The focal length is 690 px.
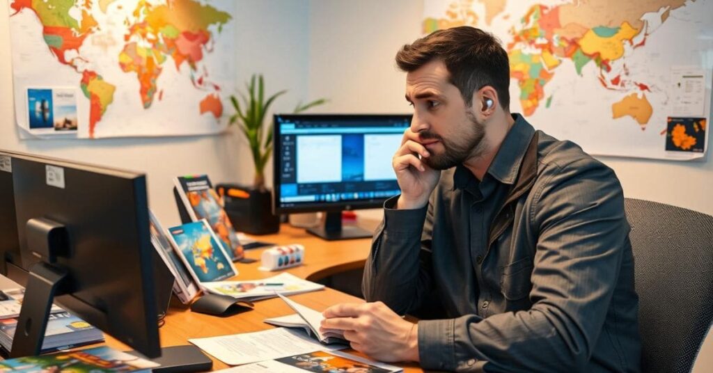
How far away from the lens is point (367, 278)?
180 centimetres

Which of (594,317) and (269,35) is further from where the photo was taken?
(269,35)

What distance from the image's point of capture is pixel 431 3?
309 centimetres

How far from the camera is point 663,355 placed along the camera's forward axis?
1497 millimetres

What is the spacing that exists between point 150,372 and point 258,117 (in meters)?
2.12

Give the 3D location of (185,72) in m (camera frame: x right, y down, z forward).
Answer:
(-0.77, -0.51, 3.07)

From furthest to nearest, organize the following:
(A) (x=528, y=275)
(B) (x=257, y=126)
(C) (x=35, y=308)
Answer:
(B) (x=257, y=126)
(A) (x=528, y=275)
(C) (x=35, y=308)

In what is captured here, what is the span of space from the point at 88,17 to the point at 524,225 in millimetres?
1986

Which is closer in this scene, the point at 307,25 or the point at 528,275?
the point at 528,275

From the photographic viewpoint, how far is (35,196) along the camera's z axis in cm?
130

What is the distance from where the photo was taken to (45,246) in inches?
48.0

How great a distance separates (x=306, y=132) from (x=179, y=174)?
796 millimetres

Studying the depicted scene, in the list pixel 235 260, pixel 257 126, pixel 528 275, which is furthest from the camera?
pixel 257 126

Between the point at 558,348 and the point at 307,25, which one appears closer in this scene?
the point at 558,348

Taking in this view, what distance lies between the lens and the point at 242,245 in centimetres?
256

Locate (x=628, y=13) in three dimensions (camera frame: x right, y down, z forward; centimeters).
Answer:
(98, -63, 248)

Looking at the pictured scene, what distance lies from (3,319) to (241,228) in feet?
4.23

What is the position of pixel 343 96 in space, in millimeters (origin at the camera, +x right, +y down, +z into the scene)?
(-66, -461, 3514)

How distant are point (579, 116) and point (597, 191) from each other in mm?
1297

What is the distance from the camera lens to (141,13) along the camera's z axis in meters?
2.86

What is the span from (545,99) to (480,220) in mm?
1266

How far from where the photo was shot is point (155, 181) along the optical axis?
3037 mm

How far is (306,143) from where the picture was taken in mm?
2674
